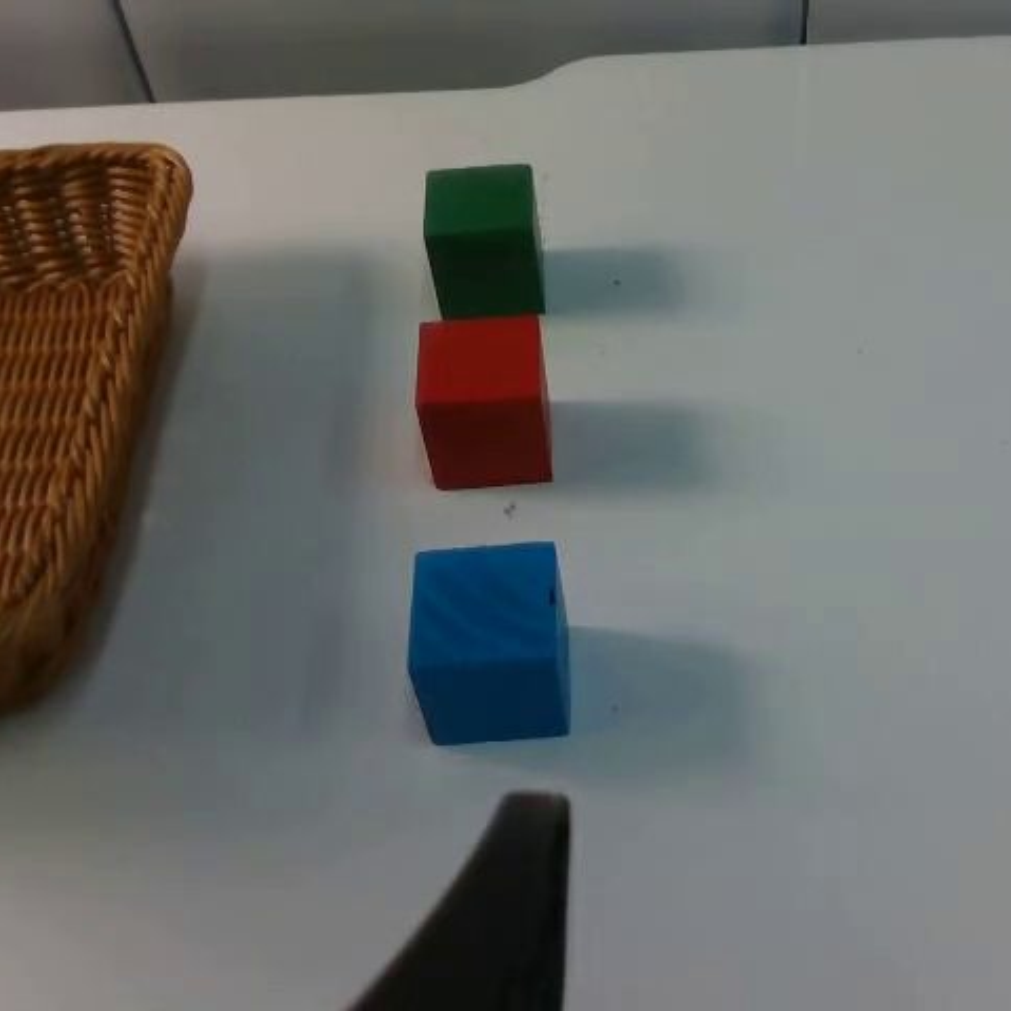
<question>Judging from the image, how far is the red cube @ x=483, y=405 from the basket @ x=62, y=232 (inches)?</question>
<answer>10.2 in.</answer>
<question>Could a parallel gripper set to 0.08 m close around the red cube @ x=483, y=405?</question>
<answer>Yes.</answer>
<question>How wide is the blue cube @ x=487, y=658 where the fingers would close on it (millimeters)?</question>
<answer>50 mm.</answer>
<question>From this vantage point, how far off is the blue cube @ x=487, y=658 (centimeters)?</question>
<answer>40.9 cm.</answer>
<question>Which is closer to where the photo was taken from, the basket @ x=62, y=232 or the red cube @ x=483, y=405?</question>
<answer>The red cube.</answer>
